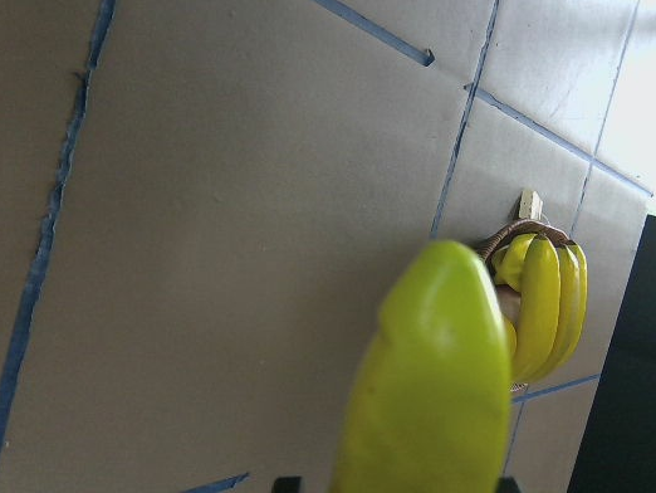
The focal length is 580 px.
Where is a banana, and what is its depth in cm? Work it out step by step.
Location: (539, 291)
Opposite edges: (532, 375), (545, 236)
Span in the image = √((545 - 532)² + (375 - 236)²) = 140 px
Actual span ≈ 16.0 cm
Distance from the camera = focal length · actual span / span in the image = 580 · 16.0 / 140 = 66.3 cm
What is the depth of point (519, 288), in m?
0.681
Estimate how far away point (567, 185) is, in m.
0.881
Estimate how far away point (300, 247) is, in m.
0.484
